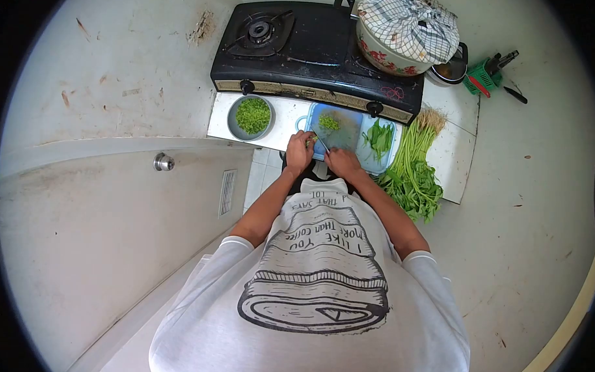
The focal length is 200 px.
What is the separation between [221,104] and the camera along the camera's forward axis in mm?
709

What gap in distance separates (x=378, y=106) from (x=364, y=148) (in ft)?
0.527

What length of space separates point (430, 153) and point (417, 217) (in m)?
0.248

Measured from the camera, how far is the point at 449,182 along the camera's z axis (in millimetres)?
624

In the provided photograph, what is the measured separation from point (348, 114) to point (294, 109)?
187mm

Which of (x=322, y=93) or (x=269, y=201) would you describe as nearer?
(x=269, y=201)

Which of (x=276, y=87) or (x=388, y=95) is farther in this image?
(x=276, y=87)

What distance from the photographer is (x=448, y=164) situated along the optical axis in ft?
2.021

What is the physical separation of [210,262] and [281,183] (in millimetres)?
279

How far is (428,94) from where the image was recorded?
1.906ft

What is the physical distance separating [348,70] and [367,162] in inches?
12.53

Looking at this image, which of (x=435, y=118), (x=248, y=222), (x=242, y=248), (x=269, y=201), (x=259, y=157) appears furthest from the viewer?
(x=259, y=157)

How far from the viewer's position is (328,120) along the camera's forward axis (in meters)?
0.630

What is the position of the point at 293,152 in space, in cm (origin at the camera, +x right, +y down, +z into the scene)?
(-1.2, -9.7, 58.3)

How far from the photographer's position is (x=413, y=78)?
1.582 ft

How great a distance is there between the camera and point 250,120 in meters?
0.656

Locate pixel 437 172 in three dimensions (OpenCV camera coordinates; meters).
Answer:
(0.539, -0.058, 0.633)

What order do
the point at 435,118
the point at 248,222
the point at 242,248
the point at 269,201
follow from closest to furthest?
the point at 242,248 → the point at 248,222 → the point at 269,201 → the point at 435,118

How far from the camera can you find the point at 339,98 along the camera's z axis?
580 millimetres

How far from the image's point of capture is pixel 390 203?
0.435 meters

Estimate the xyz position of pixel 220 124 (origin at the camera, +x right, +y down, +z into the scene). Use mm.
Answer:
(-307, -247, 729)

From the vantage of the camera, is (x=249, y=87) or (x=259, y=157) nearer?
(x=249, y=87)

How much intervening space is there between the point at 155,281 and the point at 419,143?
3.932 feet
